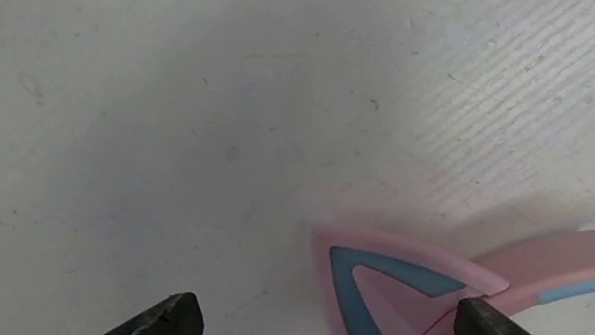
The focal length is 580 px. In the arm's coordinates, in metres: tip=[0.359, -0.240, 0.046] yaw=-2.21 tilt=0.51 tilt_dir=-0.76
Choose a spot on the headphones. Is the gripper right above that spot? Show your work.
Headphones: pixel (387, 292)
Spot straight below the gripper: (322, 268)
Gap right in the image ≈ 0.019 m
Gap up in the image ≈ -0.003 m
Image right, in the arm's axes = (cos(yaw), sin(yaw)) = (cos(-2.21), sin(-2.21)) = (-0.597, -0.803)
Image up, in the arm's axes = (-sin(yaw), cos(yaw)) = (0.803, -0.597)
Move = gap right · image right + gap up · image up = 0.019 · (-0.597, -0.803) + (-0.003) · (0.803, -0.597) = (-0.014, -0.013) m
Goal = tip + move = (0.359, -0.240) + (-0.014, -0.013) = (0.345, -0.253) m
Length of the move = √((-0.014)² + (-0.013)²) = 0.019 m
Lined up (within 0.02 m)? 0.019 < 0.02, so yes
